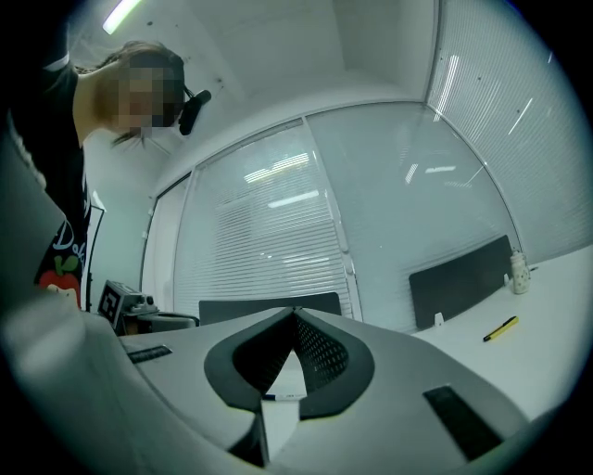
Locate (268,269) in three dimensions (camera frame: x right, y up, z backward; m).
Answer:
(-0.145, -0.168, -0.700)

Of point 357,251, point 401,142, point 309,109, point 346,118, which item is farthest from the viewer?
point 309,109

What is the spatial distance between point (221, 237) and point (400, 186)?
3.611 feet

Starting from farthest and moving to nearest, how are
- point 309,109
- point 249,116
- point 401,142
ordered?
point 249,116, point 309,109, point 401,142

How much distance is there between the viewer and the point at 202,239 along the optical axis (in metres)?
0.91

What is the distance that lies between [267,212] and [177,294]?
93.2 centimetres

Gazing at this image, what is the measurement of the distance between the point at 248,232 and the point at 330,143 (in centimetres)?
79.0

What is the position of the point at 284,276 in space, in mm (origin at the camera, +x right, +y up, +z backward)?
(-57, -195, -664)

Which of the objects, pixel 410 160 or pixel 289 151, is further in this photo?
pixel 289 151

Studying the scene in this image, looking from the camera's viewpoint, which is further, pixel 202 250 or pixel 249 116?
pixel 249 116

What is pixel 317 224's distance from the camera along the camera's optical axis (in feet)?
2.27

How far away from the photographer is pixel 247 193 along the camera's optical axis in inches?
35.66

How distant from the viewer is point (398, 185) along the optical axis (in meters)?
0.62

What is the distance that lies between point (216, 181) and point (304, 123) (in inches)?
34.99

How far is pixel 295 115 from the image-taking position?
1.02 meters

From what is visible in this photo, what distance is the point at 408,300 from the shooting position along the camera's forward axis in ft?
1.54

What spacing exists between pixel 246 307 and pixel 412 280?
750 millimetres

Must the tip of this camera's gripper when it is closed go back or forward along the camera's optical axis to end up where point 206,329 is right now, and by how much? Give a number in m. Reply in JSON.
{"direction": "back", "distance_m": 0.048}

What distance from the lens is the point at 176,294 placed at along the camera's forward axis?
83.0 centimetres

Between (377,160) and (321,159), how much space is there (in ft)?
1.12

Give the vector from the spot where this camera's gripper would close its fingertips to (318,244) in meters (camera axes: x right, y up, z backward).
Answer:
(0.110, 0.016, -0.554)

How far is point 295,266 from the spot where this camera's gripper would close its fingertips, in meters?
0.56

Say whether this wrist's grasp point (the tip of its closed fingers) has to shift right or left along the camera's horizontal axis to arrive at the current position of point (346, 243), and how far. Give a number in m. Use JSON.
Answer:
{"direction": "right", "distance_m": 0.236}

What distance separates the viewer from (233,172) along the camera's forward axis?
104.1 cm

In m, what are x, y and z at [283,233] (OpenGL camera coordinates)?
(-0.067, 0.018, -0.734)

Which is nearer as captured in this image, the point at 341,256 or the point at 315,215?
the point at 341,256

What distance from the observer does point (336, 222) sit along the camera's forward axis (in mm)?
658
